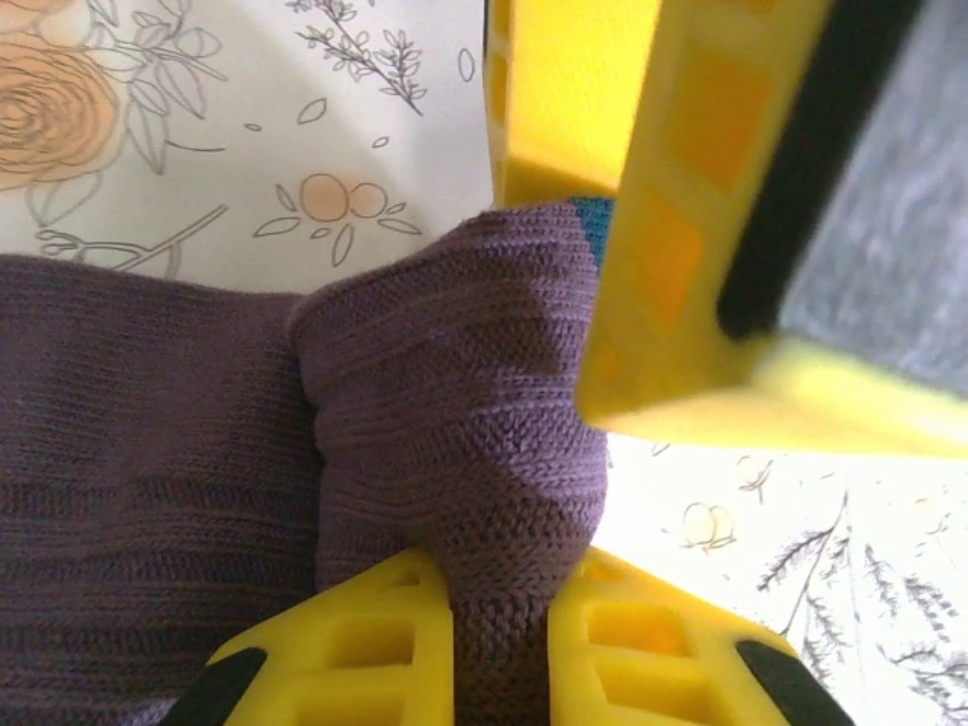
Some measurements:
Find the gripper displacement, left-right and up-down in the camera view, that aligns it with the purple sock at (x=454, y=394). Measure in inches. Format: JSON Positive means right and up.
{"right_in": -0.3, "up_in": 1.3}
